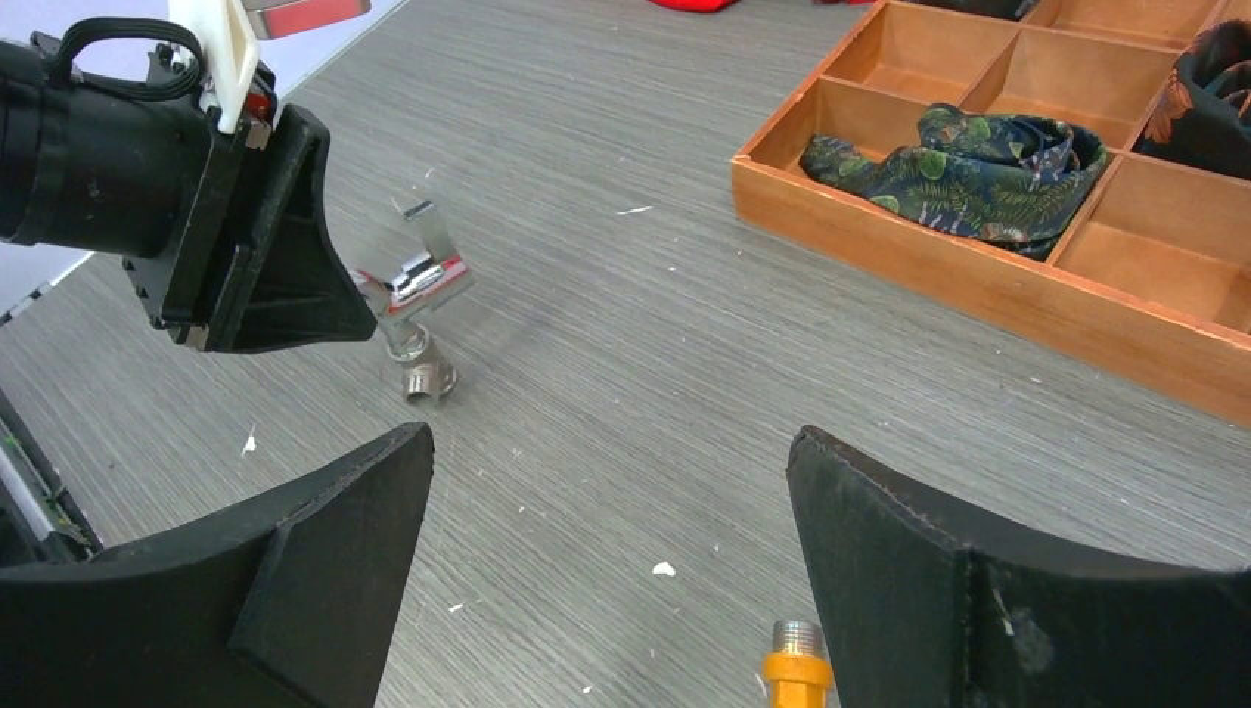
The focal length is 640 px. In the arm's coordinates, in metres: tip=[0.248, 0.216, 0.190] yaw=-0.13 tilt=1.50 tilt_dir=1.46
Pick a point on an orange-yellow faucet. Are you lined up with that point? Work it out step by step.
Orange-yellow faucet: at (797, 671)
Where the gripper would land if lowered straight down: (698, 621)
Error right in the image ≈ 0.040 m
Error up in the image ≈ -0.027 m
Image right, in the arm's axes = (cos(yaw), sin(yaw)) = (cos(-0.13), sin(-0.13)) = (0.992, -0.130)
Image up, in the arm's axes = (-sin(yaw), cos(yaw)) = (0.130, 0.992)
Move = error right × image right + error up × image up = 0.040 × (0.992, -0.130) + (-0.027) × (0.130, 0.992) = (0.036, -0.032) m
Goal = tip + move = (0.248, 0.216) + (0.036, -0.032) = (0.284, 0.184) m
Length of the move = √(0.036² + (-0.032)²) = 0.048 m
Lined up (within 0.02 m)? 0.048 ≥ 0.02, so no
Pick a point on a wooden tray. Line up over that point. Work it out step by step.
Wooden tray: at (1139, 224)
Where the gripper would land if lowered straight down: (698, 621)
Error right in the image ≈ 0.246 m
Error up in the image ≈ 0.176 m
Image right, in the arm's axes = (cos(yaw), sin(yaw)) = (cos(-0.13), sin(-0.13)) = (0.992, -0.130)
Image up, in the arm's axes = (-sin(yaw), cos(yaw)) = (0.130, 0.992)
Move = error right × image right + error up × image up = 0.246 × (0.992, -0.130) + 0.176 × (0.130, 0.992) = (0.267, 0.143) m
Goal = tip + move = (0.248, 0.216) + (0.267, 0.143) = (0.515, 0.359) m
Length of the move = √(0.267² + 0.143²) = 0.303 m
Lined up already (within 0.02 m)? 0.303 ≥ 0.02, so no
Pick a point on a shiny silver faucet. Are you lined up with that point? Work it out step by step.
Shiny silver faucet: at (435, 276)
Where the gripper would land if lowered straight down: (698, 621)
Error right in the image ≈ -0.114 m
Error up in the image ≈ 0.157 m
Image right, in the arm's axes = (cos(yaw), sin(yaw)) = (cos(-0.13), sin(-0.13)) = (0.992, -0.130)
Image up, in the arm's axes = (-sin(yaw), cos(yaw)) = (0.130, 0.992)
Move = error right × image right + error up × image up = -0.114 × (0.992, -0.130) + 0.157 × (0.130, 0.992) = (-0.093, 0.171) m
Goal = tip + move = (0.248, 0.216) + (-0.093, 0.171) = (0.155, 0.387) m
Length of the move = √((-0.093)² + 0.171²) = 0.195 m
Lined up (within 0.02 m)? 0.195 ≥ 0.02, so no
